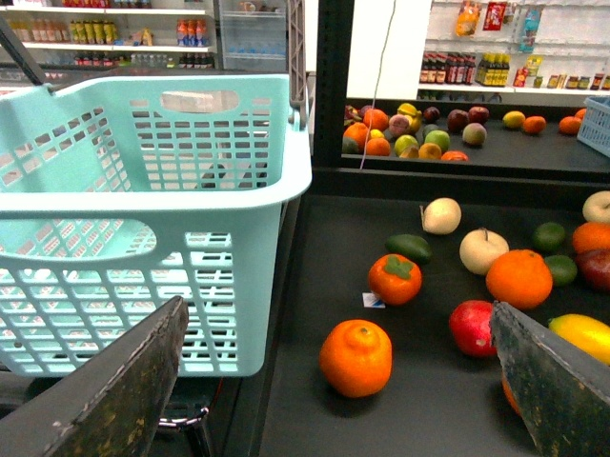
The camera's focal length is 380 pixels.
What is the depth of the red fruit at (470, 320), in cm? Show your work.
True size ~ 7.9 cm
Edges: (469, 300), (474, 356)
Size in pixels = sqrt((474 - 469)**2 + (356 - 300)**2) = 56 px
Distance from the camera = focal length * true size / size in pixels = 380 * 7.9 / 56 = 53.6 cm
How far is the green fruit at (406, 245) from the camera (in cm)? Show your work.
True size ~ 8.8 cm
Edges: (389, 238), (431, 255)
Size in pixels = sqrt((431 - 389)**2 + (255 - 238)**2) = 45 px
Distance from the camera = focal length * true size / size in pixels = 380 * 8.8 / 45 = 74.3 cm
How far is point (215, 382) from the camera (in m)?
0.336
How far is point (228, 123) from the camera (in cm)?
49.9
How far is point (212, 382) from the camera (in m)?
0.333
